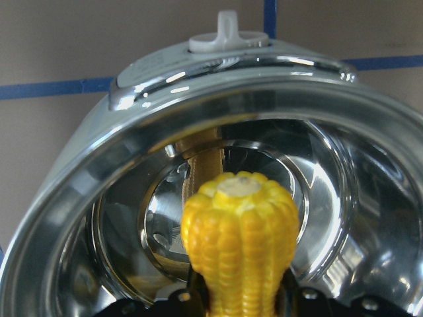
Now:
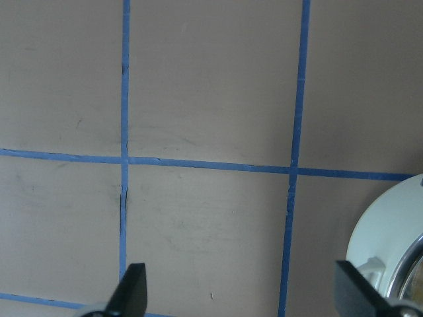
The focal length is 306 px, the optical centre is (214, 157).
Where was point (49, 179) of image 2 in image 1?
out of view
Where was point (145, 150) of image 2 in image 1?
out of view
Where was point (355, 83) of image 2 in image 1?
out of view
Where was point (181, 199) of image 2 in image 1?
out of view
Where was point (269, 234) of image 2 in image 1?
out of view
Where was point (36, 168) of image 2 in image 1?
out of view
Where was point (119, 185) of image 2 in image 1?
out of view
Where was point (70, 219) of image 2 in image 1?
out of view
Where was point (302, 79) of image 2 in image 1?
out of view
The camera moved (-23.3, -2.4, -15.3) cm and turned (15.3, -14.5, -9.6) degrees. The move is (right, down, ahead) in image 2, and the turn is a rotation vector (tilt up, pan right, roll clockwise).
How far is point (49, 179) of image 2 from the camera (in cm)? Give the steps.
Same point in image 1: out of view, so can't triangulate
Estimated depth ~ 46.0 cm
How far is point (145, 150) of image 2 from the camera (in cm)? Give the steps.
Same point in image 1: out of view, so can't triangulate
Estimated depth ~ 43.6 cm
